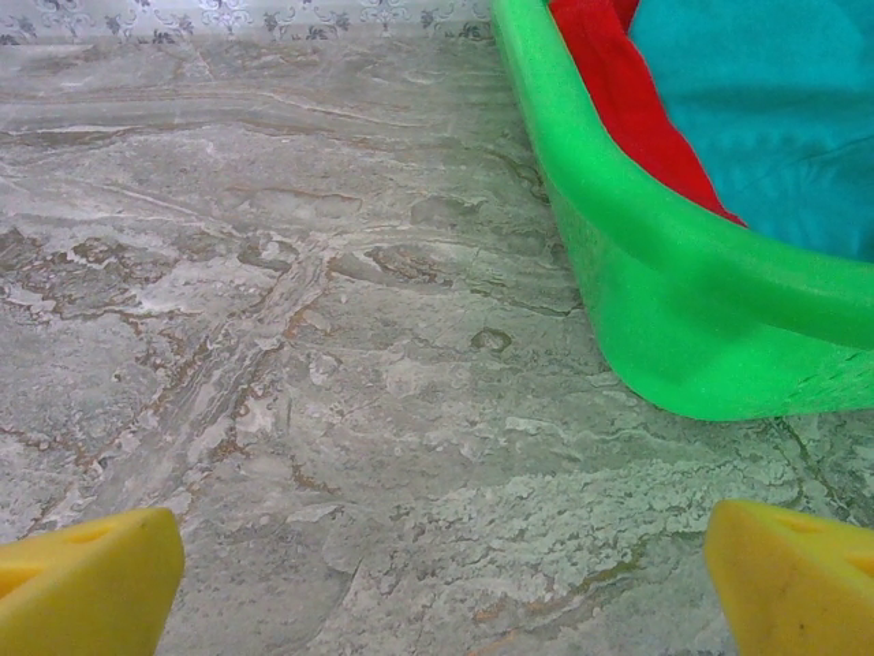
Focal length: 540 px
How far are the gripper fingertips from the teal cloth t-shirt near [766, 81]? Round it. about 19 cm
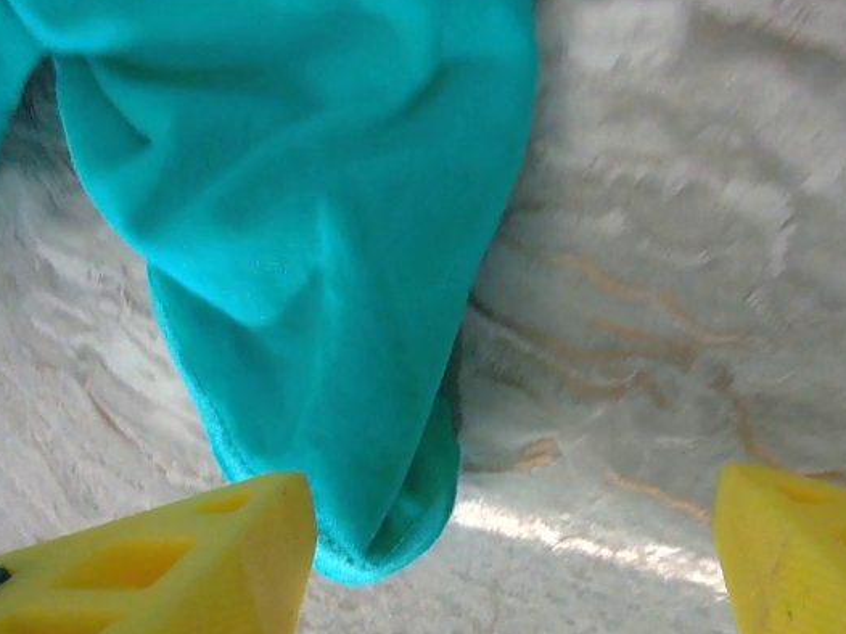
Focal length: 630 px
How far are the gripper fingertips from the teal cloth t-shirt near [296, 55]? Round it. about 10 cm
